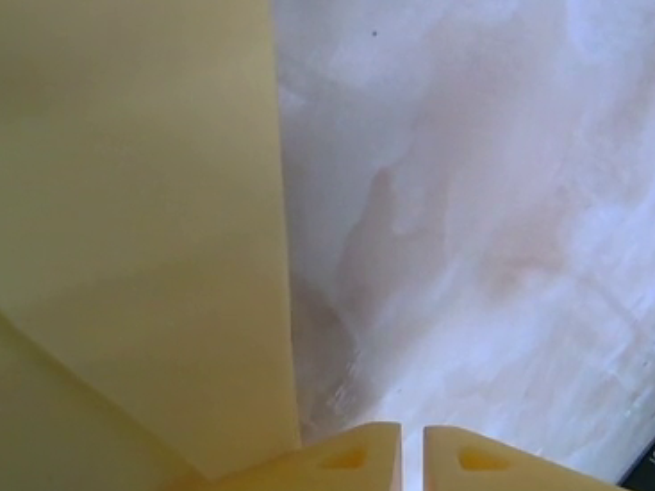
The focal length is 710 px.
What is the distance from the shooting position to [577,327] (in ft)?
0.496

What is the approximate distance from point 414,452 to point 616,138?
0.074 meters

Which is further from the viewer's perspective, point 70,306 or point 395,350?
point 395,350

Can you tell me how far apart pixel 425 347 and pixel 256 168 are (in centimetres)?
5.0

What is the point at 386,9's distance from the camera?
69 mm

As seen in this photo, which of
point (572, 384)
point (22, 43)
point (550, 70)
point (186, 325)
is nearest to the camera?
point (22, 43)

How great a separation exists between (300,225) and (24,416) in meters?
0.031

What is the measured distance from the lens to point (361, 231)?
0.272ft

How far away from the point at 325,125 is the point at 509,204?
44 millimetres

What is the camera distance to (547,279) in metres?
0.128

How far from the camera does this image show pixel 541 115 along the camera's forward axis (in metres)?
0.100

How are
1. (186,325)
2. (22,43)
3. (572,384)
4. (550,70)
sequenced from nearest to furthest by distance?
(22,43)
(186,325)
(550,70)
(572,384)

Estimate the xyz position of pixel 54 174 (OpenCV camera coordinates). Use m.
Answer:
(-0.020, -0.005, 0.054)

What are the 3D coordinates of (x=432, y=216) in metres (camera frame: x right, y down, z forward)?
(0.014, -0.004, 0.092)

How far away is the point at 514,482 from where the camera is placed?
72 millimetres

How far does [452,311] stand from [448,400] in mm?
21

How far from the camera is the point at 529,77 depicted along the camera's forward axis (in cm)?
9.3

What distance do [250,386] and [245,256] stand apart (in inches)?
0.64

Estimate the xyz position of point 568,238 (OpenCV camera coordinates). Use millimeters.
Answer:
(45, -1, 127)

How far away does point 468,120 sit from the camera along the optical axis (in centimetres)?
8.8

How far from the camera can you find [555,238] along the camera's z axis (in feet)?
0.403

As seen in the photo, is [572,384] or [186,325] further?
[572,384]
